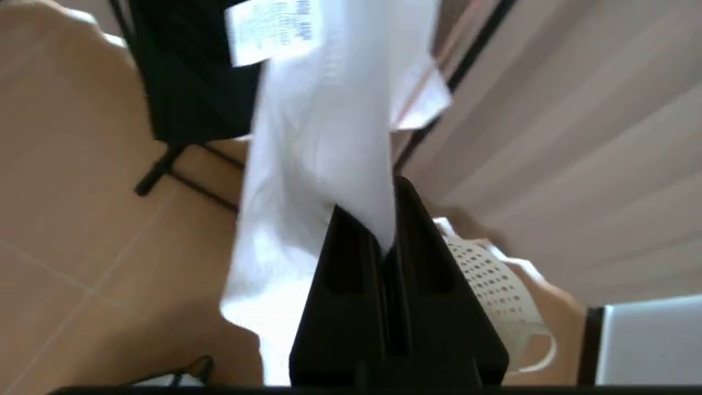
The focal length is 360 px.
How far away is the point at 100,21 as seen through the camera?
1466 millimetres

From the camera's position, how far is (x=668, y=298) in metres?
1.176

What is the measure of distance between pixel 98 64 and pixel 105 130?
1.129 ft

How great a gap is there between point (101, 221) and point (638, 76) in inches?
61.24

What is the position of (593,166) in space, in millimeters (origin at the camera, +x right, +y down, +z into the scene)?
(604, -78, 873)

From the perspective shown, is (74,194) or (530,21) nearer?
(530,21)

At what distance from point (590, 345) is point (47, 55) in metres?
2.503

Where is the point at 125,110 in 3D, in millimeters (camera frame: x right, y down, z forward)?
(-908, -357, 1447)

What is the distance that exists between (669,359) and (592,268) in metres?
0.323

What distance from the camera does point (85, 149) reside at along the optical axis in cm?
133.9

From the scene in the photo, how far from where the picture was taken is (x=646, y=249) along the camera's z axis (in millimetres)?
1030

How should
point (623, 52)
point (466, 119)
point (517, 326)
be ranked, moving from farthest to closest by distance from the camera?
point (517, 326) > point (466, 119) > point (623, 52)

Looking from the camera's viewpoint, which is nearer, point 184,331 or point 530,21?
point 530,21

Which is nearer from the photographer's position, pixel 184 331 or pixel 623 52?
pixel 623 52

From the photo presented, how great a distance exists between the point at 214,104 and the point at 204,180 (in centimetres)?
76.3

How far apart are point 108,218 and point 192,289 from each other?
396 millimetres

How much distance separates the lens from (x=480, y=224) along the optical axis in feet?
4.373

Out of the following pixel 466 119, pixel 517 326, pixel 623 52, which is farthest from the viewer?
pixel 517 326

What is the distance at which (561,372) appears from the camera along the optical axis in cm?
136.9

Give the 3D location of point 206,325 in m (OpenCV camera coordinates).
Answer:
(-0.469, 0.422, 1.178)

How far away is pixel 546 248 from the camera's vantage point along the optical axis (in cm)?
126.7

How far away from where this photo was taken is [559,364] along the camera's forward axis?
1.381 m

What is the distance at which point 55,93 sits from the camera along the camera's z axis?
55.51 inches
